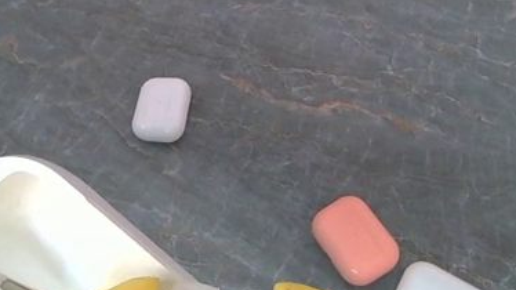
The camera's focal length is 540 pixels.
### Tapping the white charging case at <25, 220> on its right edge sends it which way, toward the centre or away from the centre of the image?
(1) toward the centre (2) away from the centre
(2)

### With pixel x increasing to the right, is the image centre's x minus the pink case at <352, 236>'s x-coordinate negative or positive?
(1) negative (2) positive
(1)

